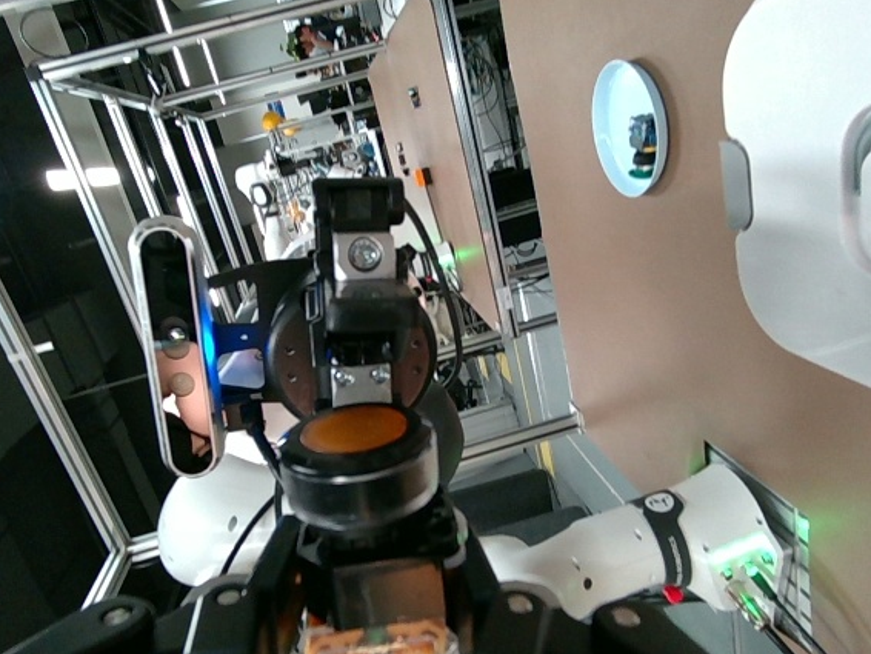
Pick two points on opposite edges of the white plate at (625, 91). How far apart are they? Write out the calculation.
True size: about 17.4 cm
Edge pixels: (630, 63), (630, 196)
Apparent size = 196 - 63 = 133 px
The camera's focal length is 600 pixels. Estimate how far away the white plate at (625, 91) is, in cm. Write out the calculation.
Distance from the camera = focal length * true size / apparent size = 600 * 17.4 / 133 = 78.5 cm
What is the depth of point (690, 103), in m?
0.681
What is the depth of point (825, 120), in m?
0.319
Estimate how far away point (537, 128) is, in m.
1.186
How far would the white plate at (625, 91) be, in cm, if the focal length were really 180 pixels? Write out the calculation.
Distance from the camera = focal length * true size / apparent size = 180 * 17.4 / 133 = 23.5 cm
